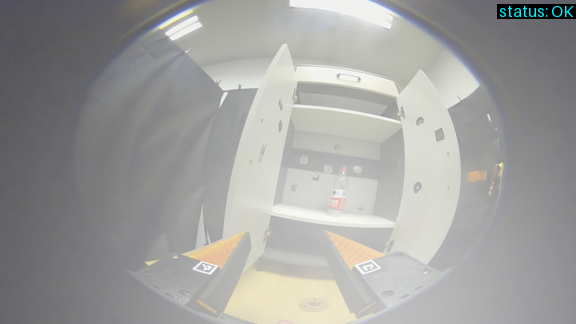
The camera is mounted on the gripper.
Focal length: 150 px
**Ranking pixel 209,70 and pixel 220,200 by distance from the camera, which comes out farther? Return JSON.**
{"result": "pixel 209,70"}

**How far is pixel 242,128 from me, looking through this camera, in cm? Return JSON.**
{"result_cm": 103.6}

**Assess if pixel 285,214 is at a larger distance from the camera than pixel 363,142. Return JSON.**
{"result": false}

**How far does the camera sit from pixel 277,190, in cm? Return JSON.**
{"result_cm": 59.0}

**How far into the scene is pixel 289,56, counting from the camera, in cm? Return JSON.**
{"result_cm": 36.4}

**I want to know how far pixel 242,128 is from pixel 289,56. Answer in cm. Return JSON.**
{"result_cm": 76.7}

